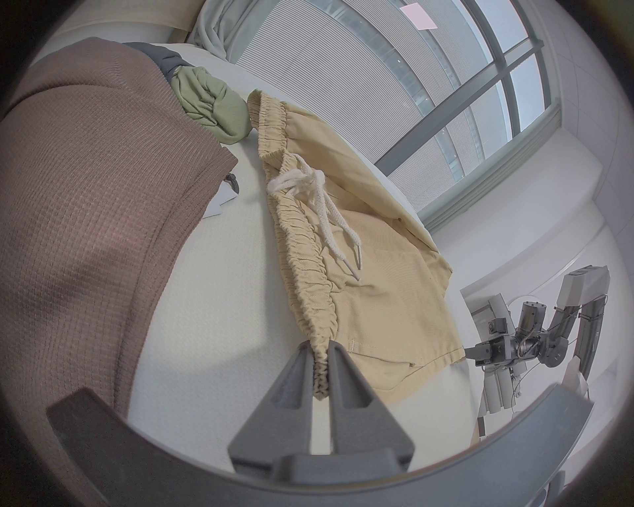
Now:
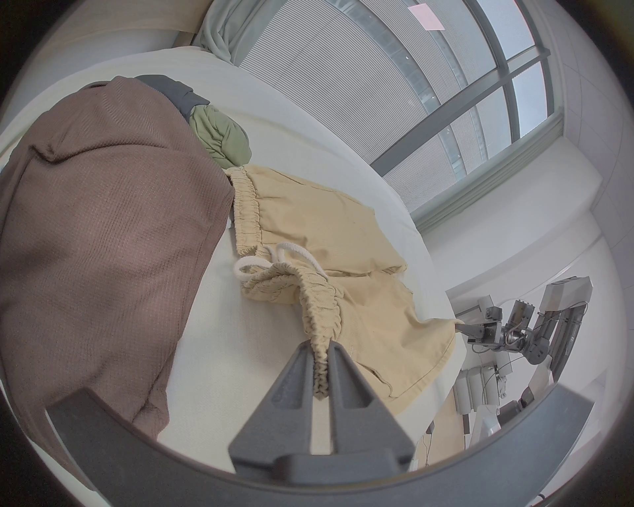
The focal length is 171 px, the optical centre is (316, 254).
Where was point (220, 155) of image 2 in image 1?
[210, 122]
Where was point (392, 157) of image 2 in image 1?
[391, 160]
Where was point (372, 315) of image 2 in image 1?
[428, 336]
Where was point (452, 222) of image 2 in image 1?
[454, 223]
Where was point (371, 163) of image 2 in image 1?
[373, 164]
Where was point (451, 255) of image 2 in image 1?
[457, 257]
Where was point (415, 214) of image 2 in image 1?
[417, 218]
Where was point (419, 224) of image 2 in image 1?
[422, 228]
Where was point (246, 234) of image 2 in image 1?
moved
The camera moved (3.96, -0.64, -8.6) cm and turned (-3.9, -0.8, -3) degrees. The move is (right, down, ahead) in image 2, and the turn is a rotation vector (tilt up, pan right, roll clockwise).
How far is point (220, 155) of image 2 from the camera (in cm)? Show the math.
Same point in image 1: (210, 122)
Lens distortion: too large to triangulate
Depth ≈ 20.7 cm
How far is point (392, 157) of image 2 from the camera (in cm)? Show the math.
Same point in image 1: (391, 160)
Lens distortion: too large to triangulate
Depth ≈ 125.0 cm
